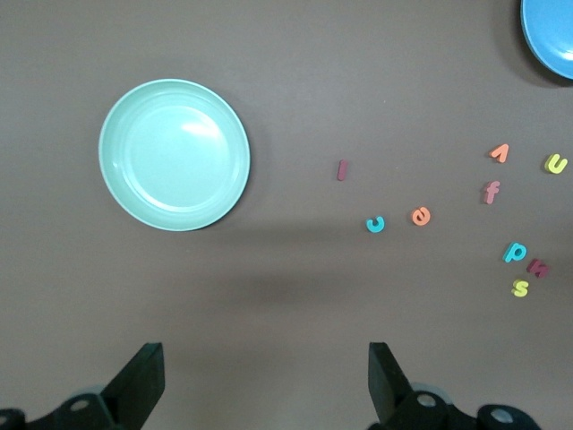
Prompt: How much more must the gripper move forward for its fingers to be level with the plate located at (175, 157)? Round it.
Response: 32 cm

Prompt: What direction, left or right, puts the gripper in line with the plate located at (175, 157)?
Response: left

